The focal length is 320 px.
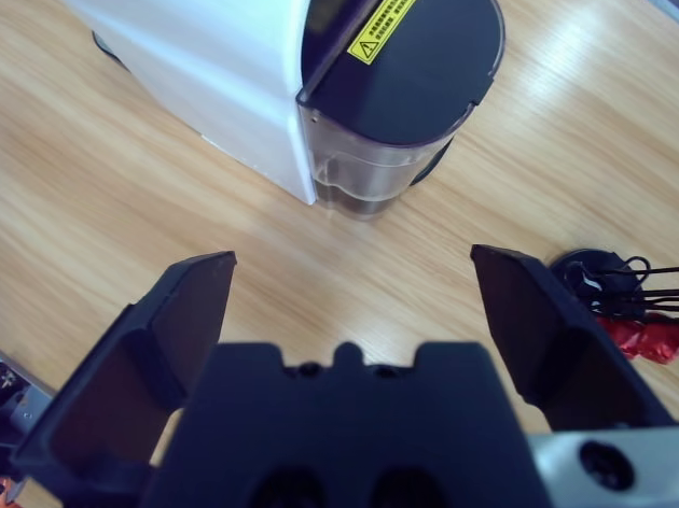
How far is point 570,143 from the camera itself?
1.075 feet

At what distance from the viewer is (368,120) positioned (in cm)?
14.7

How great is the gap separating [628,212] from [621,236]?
0.027 m

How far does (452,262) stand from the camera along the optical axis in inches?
12.22

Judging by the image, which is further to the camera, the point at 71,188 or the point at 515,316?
the point at 71,188

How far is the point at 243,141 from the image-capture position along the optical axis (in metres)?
0.246

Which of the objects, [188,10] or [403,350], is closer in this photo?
[188,10]

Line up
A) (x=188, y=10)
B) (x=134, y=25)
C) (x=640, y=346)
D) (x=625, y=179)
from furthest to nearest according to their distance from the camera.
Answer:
1. (x=625, y=179)
2. (x=640, y=346)
3. (x=134, y=25)
4. (x=188, y=10)

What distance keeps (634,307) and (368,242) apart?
0.728 ft

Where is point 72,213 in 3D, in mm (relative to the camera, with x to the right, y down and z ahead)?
(-251, -38, 306)

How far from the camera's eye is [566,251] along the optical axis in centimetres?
31.4

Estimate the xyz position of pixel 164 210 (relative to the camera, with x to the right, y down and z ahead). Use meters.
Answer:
(-0.166, -0.041, 0.309)

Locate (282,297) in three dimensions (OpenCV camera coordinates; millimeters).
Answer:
(-53, 41, 303)

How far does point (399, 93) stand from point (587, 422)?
140mm

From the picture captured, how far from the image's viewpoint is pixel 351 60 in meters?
0.150

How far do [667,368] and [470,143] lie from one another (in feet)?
1.001

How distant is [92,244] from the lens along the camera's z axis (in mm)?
303

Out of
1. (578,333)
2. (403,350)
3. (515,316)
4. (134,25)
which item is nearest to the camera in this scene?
(578,333)

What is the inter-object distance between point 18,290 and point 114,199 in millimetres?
122

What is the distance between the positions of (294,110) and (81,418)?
14.2 cm

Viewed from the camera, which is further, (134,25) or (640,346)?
(640,346)

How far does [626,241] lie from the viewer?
12.48 inches

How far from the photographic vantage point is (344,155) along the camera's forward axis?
0.173m
